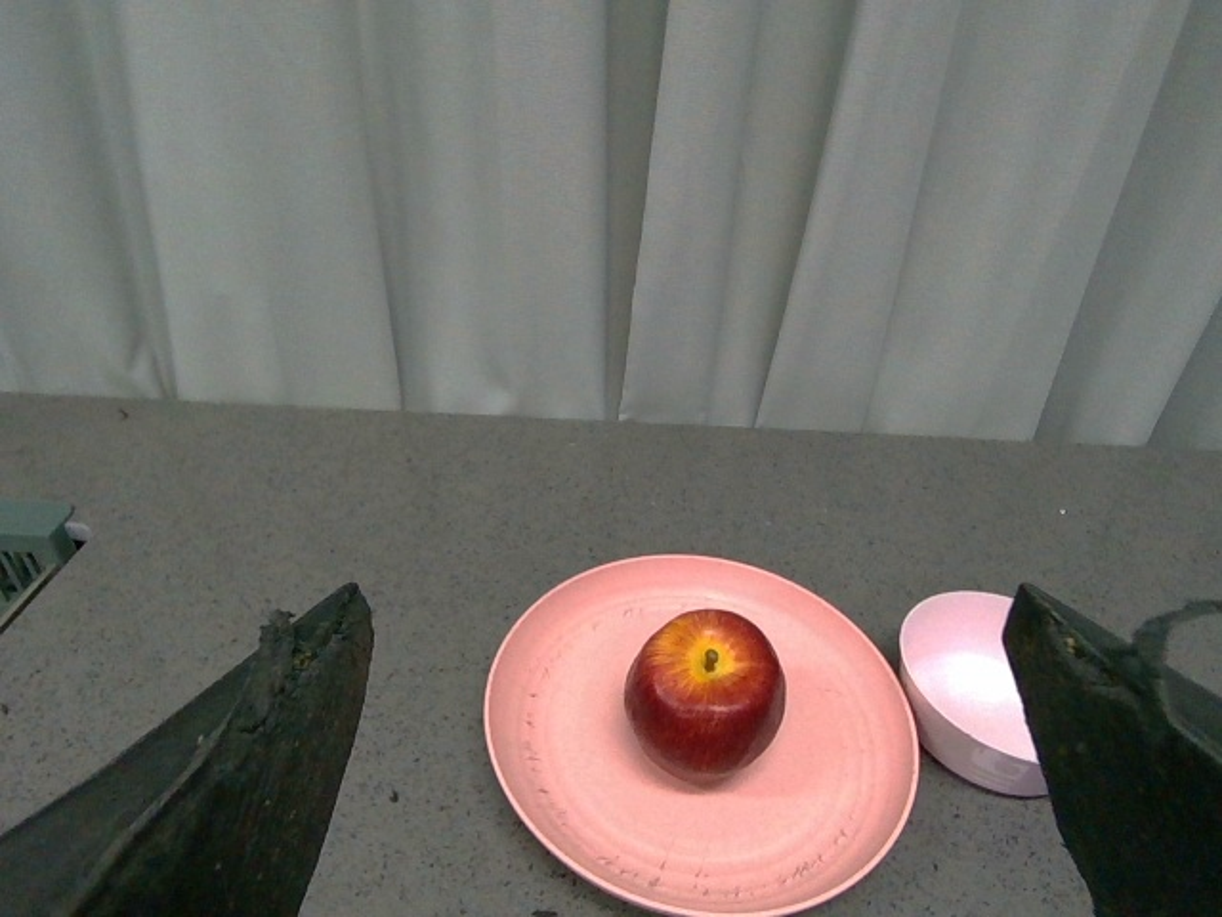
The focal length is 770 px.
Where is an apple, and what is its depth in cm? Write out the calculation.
Pixel: (707, 679)
Edges: (666, 624), (744, 764)
Span in pixels = √((744 − 666)² + (764 − 624)²) = 160 px
Real span ≈ 7.5 cm
Distance from the camera = focal length × real span / span in pixels = 770 × 7.5 / 160 = 36.1 cm
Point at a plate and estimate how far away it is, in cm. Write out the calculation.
Pixel: (774, 841)
Edges: (485, 736), (915, 736)
Span in pixels = 915 − 485 = 430 px
Real span ≈ 22.3 cm
Distance from the camera = focal length × real span / span in pixels = 770 × 22.3 / 430 = 39.9 cm
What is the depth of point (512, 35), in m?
0.529
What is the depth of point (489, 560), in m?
0.535
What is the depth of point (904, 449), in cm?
69.6
